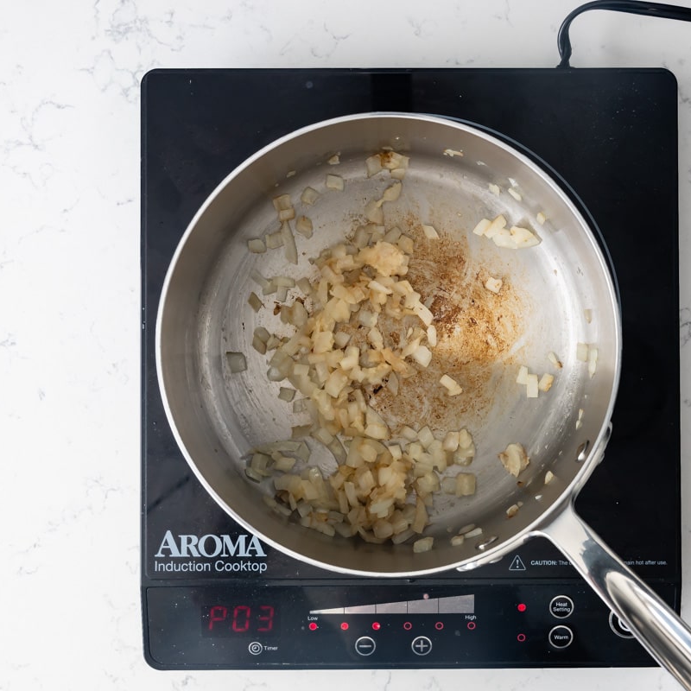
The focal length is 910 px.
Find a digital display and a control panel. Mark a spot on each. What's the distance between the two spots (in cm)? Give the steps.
Digital display: pixel (237, 619), depth ≈ 49.5 cm
Control panel: pixel (386, 626), depth ≈ 49.8 cm
Gap across the image ≈ 8.1 cm
Depth gap = 49.8 − 49.5 = 0.3 cm
Total distance = √(gap across the image² + depth gap²) = √(8.1² + 0.3²) = 8.1 cm
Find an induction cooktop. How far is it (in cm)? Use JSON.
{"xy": [530, 582], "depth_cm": 49.2}
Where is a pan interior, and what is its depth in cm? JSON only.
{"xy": [472, 337], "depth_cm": 53.0}
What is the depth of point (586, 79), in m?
0.494
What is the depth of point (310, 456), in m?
0.530
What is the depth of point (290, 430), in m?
0.533
